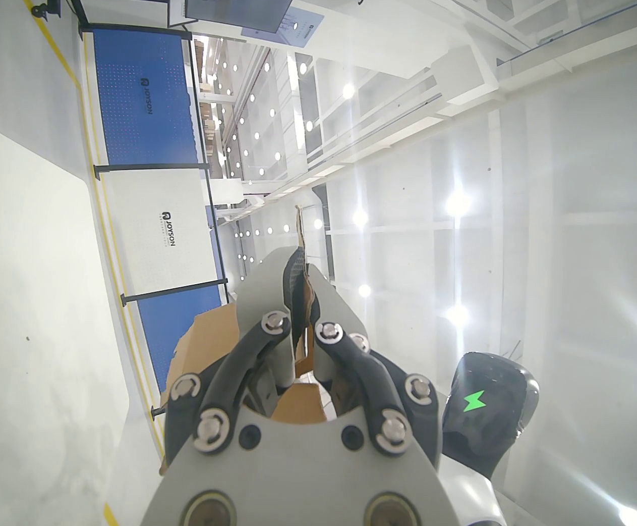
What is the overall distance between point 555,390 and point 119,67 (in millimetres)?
6938

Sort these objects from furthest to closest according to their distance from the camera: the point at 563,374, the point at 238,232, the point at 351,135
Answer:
the point at 238,232 → the point at 351,135 → the point at 563,374

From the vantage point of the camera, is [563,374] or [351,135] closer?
[563,374]

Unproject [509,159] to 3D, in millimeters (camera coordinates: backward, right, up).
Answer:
(-3809, 2999, 1621)

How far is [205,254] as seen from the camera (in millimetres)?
2861

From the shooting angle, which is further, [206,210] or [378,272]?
[378,272]

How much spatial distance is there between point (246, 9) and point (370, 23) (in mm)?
1803

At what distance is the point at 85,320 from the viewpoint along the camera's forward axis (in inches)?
16.85

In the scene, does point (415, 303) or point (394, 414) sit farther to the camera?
point (415, 303)

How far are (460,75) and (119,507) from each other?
20.198ft

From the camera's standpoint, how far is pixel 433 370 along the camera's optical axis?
451.2cm

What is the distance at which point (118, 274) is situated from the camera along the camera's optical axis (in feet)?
8.16

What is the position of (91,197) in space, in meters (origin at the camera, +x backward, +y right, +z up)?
(-2.189, -2.263, 0.663)

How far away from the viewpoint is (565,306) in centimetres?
330.9

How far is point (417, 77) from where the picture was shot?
13.489ft

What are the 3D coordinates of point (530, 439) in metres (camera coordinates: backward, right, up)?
(-3.560, 3.334, -2.754)

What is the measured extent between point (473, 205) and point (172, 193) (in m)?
4.43

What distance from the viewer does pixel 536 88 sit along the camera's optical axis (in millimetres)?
3491

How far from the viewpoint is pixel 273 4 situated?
189.5 centimetres

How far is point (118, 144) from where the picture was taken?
2.38 meters

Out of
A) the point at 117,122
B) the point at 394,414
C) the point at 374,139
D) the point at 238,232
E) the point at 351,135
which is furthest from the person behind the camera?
the point at 238,232

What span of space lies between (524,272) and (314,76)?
546.9 centimetres

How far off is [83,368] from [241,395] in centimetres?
53.7
